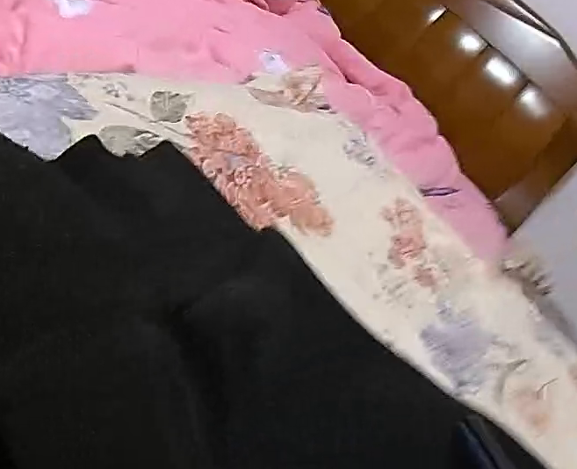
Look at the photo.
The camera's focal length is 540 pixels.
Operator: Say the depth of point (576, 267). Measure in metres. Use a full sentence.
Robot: Seen from the camera, point (576, 267) lies at a depth of 1.72 m.
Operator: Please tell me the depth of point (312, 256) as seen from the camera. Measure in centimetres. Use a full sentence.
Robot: Along the camera's viewing axis, point (312, 256) is 32 cm out.
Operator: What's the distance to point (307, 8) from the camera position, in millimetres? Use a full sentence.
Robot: The distance between the lens and point (307, 8) is 1377 mm.
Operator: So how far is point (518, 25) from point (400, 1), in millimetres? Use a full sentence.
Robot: The distance separating point (518, 25) and point (400, 1) is roughly 395 mm.
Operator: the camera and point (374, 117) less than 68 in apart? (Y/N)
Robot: Y
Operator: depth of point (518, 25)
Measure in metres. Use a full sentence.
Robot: From where the picture was taken, point (518, 25) is about 1.56 m away.
